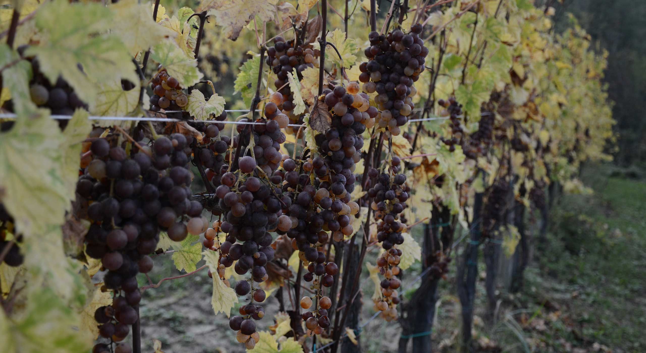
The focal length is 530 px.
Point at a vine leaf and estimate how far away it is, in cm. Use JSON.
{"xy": [219, 288], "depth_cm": 54.4}
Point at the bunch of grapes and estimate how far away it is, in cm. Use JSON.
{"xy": [248, 237], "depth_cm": 47.5}
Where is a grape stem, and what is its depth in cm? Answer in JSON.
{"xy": [250, 112], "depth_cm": 50.0}
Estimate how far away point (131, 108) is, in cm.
42.5
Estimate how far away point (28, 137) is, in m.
0.31
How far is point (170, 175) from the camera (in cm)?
40.4
